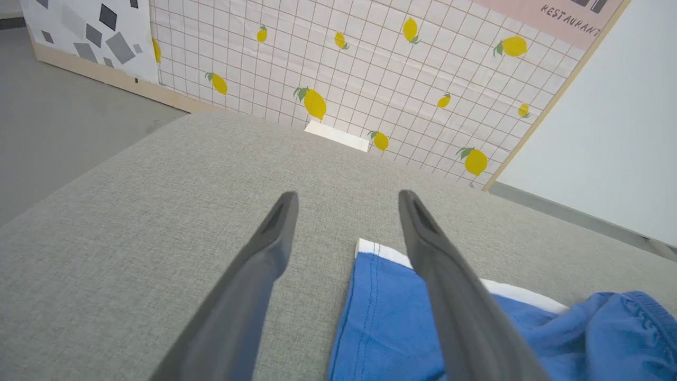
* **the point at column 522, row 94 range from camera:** 0.76 m
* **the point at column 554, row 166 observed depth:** 1.05 m
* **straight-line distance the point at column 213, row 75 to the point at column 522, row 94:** 1.00 m
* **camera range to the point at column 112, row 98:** 0.97 m
